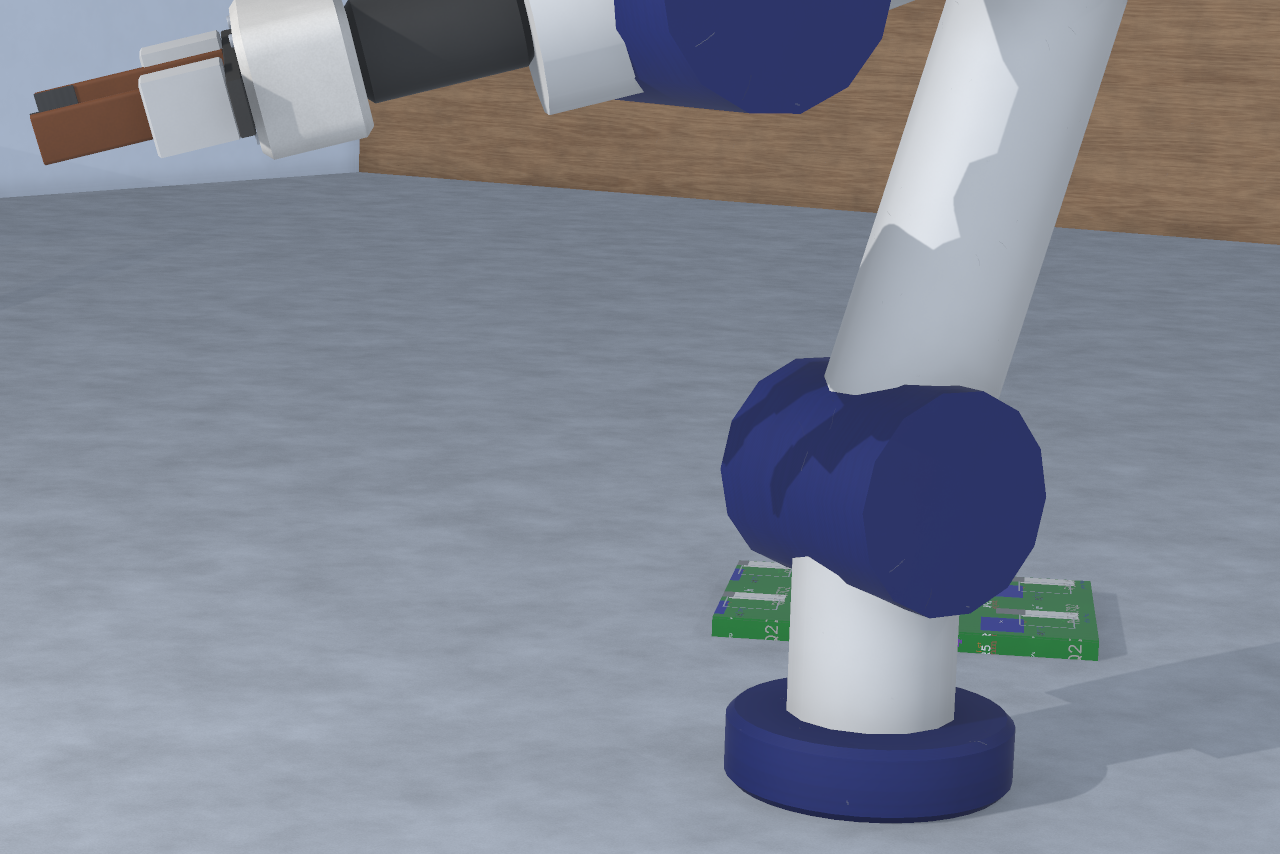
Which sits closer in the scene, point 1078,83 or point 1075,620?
point 1078,83

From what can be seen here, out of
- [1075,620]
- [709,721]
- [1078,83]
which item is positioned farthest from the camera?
[1075,620]

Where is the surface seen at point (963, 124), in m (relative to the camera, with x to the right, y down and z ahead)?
(0.150, -0.140, 1.171)

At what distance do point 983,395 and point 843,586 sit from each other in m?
0.110

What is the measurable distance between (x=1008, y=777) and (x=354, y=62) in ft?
1.608

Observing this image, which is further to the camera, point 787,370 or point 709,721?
point 709,721

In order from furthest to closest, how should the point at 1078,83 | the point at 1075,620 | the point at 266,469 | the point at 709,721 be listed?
the point at 266,469 → the point at 1075,620 → the point at 709,721 → the point at 1078,83

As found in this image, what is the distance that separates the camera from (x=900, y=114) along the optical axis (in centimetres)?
438.9

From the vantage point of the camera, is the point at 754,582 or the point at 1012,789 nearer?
the point at 1012,789

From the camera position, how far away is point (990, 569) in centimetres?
117.4

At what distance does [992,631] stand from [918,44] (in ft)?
9.824

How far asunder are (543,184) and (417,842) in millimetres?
3742

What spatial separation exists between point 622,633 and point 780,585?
0.129 metres

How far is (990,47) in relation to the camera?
1.171 meters

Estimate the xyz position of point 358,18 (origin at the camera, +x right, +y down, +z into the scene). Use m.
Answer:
(-0.106, -0.154, 0.955)

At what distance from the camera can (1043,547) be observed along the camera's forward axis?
1.763 metres

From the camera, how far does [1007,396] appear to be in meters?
2.429

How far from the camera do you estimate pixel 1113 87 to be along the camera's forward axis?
417.7cm

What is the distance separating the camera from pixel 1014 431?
3.831 feet

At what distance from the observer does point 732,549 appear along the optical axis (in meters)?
1.728

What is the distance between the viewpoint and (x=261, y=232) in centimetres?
378.4

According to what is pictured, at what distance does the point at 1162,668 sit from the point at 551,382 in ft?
3.511

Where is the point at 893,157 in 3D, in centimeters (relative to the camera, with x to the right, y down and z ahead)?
(44.2, -47.0, 440.7)
